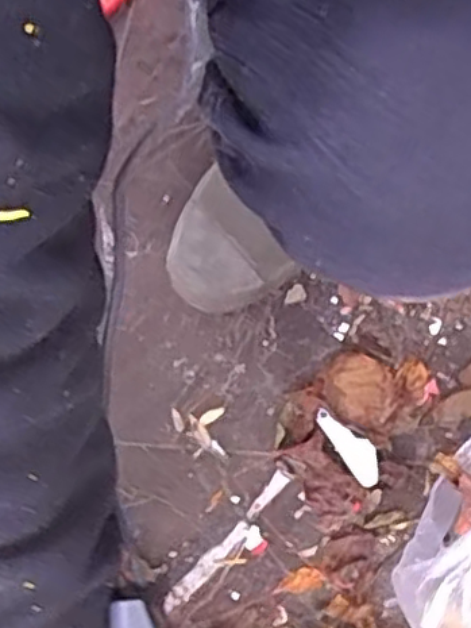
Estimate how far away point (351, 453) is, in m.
0.543
